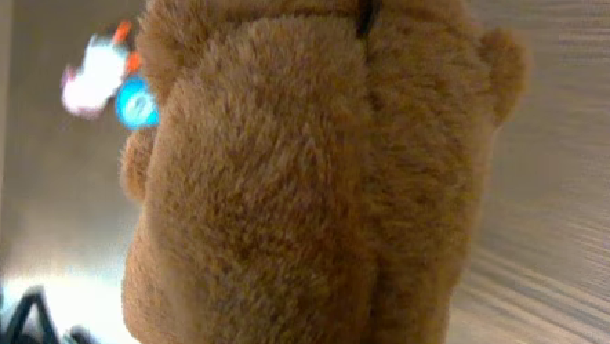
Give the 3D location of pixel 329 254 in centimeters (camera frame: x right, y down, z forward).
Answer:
(0.3, 1.2, 6.6)

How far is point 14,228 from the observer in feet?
2.81

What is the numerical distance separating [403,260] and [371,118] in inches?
0.89

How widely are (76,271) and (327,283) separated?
739 millimetres

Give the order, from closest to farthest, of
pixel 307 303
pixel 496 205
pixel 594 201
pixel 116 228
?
pixel 307 303
pixel 594 201
pixel 496 205
pixel 116 228

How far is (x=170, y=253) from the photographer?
0.07 m

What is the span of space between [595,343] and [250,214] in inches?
11.64

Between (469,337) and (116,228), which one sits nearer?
(469,337)

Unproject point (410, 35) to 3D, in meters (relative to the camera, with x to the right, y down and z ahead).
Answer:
(0.017, -0.023, 0.075)

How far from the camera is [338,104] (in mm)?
70

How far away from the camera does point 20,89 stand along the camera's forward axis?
2.683ft

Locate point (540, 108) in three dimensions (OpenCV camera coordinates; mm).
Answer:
(151, -41, 292)

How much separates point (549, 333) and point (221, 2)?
0.30 m

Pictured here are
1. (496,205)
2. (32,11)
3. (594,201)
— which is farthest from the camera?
(32,11)

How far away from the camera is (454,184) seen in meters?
0.07

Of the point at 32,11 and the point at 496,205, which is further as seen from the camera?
the point at 32,11

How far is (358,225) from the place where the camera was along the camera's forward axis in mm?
68

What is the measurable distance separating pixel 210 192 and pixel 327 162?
0.02m

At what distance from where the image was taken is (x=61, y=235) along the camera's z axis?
725 mm

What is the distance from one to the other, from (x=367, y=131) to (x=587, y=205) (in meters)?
0.26

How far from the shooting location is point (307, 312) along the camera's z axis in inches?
2.52

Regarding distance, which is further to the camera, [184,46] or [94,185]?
[94,185]

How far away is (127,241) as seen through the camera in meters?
0.60
